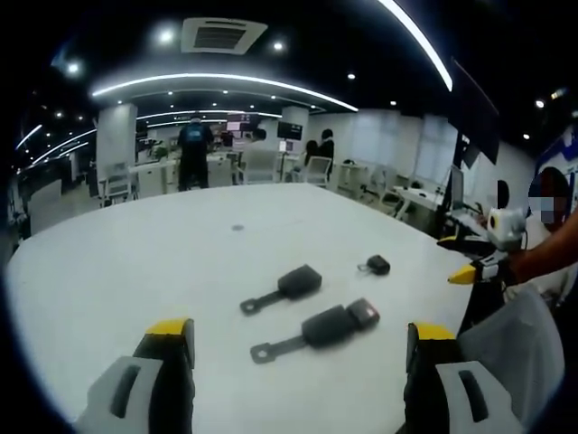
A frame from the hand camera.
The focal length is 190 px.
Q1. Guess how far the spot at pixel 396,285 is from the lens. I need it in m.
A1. 0.390

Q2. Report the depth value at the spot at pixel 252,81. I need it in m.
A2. 3.711

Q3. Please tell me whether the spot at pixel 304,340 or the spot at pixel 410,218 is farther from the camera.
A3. spot at pixel 410,218

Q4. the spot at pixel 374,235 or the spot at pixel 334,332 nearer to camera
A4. spot at pixel 334,332

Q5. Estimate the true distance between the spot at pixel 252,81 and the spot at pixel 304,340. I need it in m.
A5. 5.469

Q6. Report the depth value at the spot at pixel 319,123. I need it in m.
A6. 5.862

